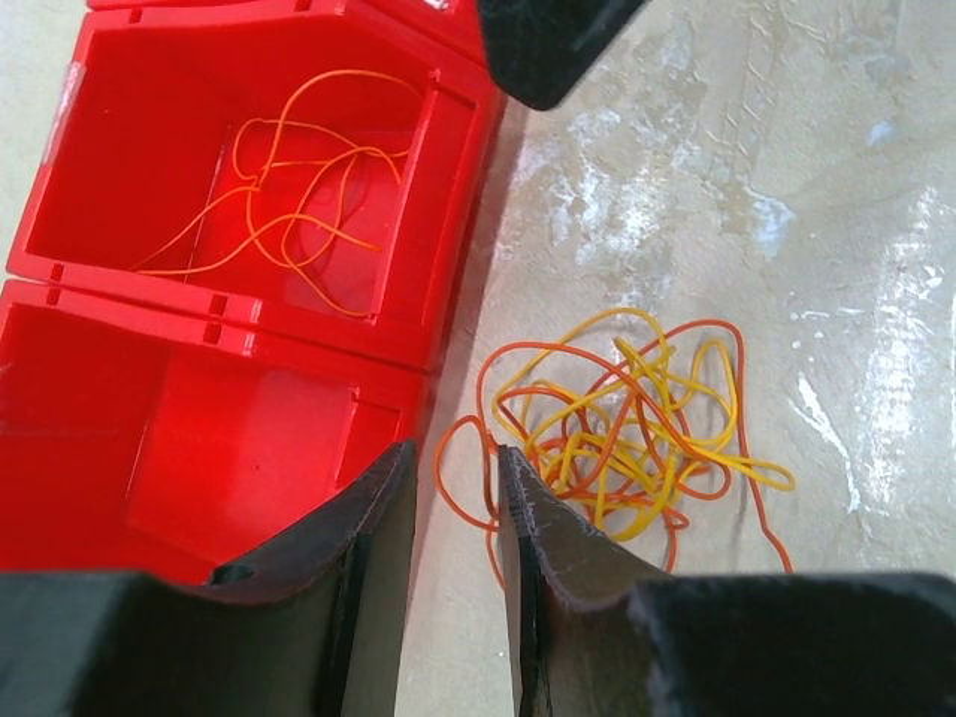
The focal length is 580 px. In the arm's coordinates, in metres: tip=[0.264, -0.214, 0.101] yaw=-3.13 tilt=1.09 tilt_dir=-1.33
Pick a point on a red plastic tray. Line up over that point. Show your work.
Red plastic tray: pixel (168, 439)
Spot straight below the gripper: (552, 467)
Error right in the picture ≈ -0.202 m
Error up in the picture ≈ 0.014 m
Picture right, in the arm's axes = (cos(yaw), sin(yaw)) = (cos(-3.13), sin(-3.13)) = (-1.000, -0.012)
Picture up, in the arm's axes = (-sin(yaw), cos(yaw)) = (0.012, -1.000)
Move = error right · picture right + error up · picture up = -0.202 · (-1.000, -0.012) + 0.014 · (0.012, -1.000) = (0.202, -0.012) m
Target = tip + move = (0.264, -0.214) + (0.202, -0.012) = (0.466, -0.226) m
Length of the move = √(0.202² + (-0.012)²) = 0.202 m
Lined up before moving (within 0.02 m)? 0.202 ≥ 0.02, so no
